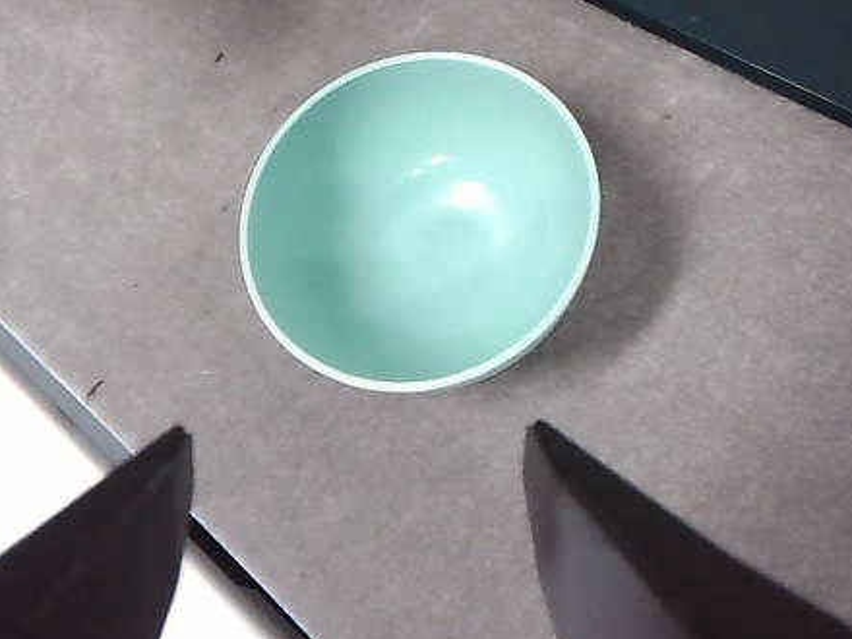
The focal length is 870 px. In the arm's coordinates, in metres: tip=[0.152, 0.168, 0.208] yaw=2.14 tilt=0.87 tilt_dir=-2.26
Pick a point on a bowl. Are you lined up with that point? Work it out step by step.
Bowl: at (421, 219)
Where the gripper would land if lowered vertically: (548, 573)
Offset right in the picture ≈ -0.035 m
Offset up in the picture ≈ 0.128 m
Picture right, in the arm's axes = (cos(yaw), sin(yaw)) = (cos(2.14), sin(2.14)) = (-0.539, 0.842)
Picture up, in the arm's axes = (-sin(yaw), cos(yaw)) = (-0.842, -0.539)
Move = offset right * picture right + offset up * picture up = -0.035 * (-0.539, 0.842) + 0.128 * (-0.842, -0.539) = (-0.089, -0.098) m
Target = tip + move = (0.152, 0.168) + (-0.089, -0.098) = (0.063, 0.070) m
Distance to move = sqrt((-0.089)^2 + (-0.098)^2) = 0.132 m
Lined up (within 0.02 m)? 0.132 >= 0.02, so no
